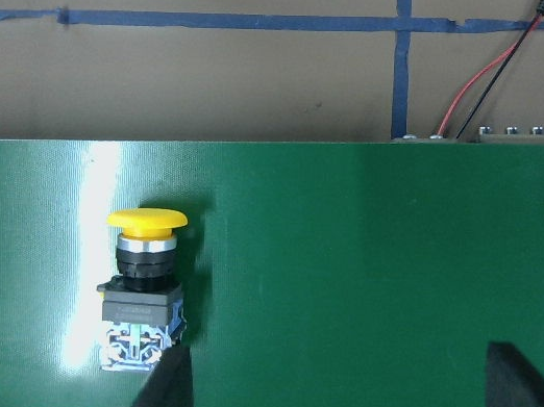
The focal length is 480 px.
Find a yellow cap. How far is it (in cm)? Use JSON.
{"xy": [142, 223], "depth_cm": 24.7}
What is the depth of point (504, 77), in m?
0.330
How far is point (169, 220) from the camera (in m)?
0.255
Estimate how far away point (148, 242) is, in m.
0.249
